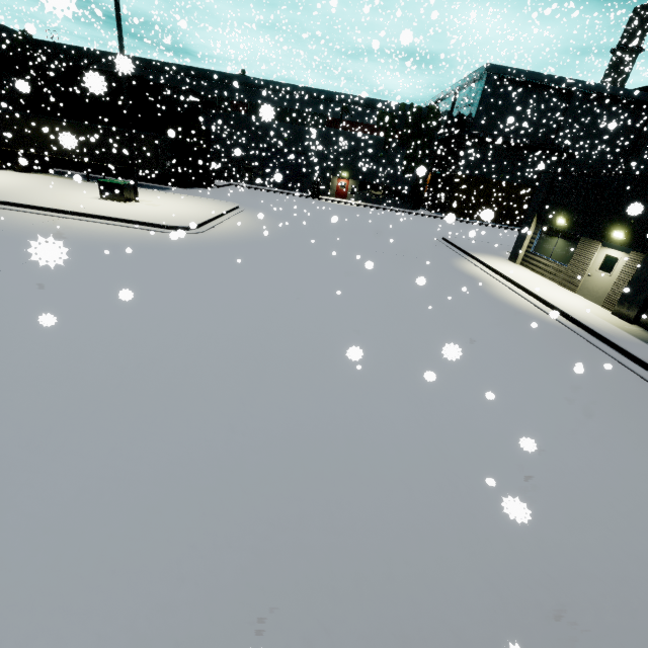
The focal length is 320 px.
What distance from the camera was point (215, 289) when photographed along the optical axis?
9727mm

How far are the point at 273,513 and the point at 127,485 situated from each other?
1.80 m

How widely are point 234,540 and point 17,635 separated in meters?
1.77

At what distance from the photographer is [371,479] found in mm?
4484

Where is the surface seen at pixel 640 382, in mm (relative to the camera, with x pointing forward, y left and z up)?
(8359, -8163, -1502)

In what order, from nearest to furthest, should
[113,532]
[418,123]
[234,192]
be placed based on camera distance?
[113,532]
[234,192]
[418,123]

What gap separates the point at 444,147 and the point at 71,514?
54.7 meters

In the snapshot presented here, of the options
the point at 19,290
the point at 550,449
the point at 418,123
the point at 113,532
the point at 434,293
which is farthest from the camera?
the point at 418,123

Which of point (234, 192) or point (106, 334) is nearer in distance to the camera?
point (106, 334)

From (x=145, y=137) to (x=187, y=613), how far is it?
3024cm

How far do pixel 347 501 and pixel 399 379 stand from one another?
319cm

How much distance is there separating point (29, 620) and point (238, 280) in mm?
8801

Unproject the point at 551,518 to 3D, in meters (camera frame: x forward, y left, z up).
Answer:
(4.35, -3.05, -2.62)

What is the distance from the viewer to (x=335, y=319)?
9.05 metres

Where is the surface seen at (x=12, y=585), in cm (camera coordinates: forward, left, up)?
(291, 280, -235)

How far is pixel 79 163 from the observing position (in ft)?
74.8

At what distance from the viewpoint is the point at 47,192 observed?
57.6 feet

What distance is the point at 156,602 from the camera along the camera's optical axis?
9.69 ft

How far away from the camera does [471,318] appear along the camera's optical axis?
10.7m

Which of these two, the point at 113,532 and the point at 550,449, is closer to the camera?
the point at 113,532

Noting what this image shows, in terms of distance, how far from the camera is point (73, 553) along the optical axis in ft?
10.5

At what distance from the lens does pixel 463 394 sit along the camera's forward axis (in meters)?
6.66

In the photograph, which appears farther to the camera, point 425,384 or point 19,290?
point 19,290
